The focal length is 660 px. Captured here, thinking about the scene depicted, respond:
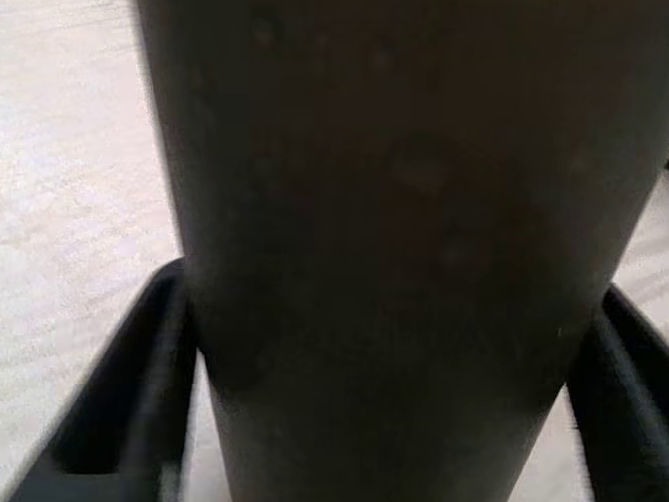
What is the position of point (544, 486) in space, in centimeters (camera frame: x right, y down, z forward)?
(5.0, 5.6, 15.3)

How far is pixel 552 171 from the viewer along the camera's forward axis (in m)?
0.054

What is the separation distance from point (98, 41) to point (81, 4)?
2.62 inches

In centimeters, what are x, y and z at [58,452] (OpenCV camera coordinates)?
(-3.0, 2.2, 6.8)

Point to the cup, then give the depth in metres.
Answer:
(414, 255), 0.058 metres

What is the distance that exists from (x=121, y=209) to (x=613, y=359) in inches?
7.39

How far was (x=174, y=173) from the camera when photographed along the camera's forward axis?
70 millimetres

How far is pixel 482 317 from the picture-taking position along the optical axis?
64 millimetres

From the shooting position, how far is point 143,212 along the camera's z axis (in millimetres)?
230

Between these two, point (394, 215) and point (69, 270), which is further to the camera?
point (69, 270)

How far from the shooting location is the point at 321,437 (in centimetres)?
7.9

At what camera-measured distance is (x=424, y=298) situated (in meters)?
0.062

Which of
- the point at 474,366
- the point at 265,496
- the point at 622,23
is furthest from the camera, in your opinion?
the point at 265,496

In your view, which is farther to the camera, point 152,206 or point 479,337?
point 152,206

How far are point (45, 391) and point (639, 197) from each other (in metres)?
0.140

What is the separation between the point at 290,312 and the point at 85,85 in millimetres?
288

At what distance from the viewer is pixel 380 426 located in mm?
75

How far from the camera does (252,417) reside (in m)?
0.085
